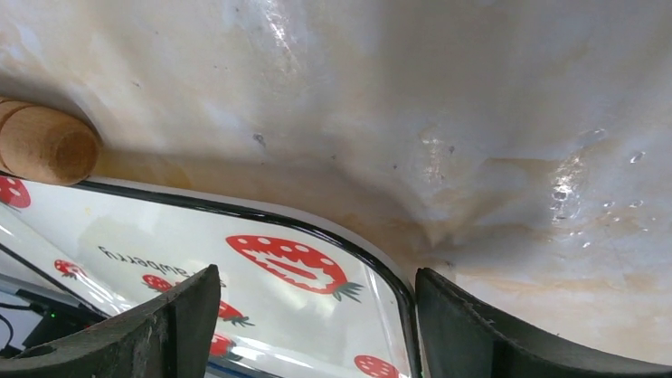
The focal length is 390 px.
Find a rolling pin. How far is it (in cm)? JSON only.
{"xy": [16, 136], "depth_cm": 13.8}
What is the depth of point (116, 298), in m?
0.39
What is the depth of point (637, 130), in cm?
8.3
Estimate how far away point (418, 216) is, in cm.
13.2
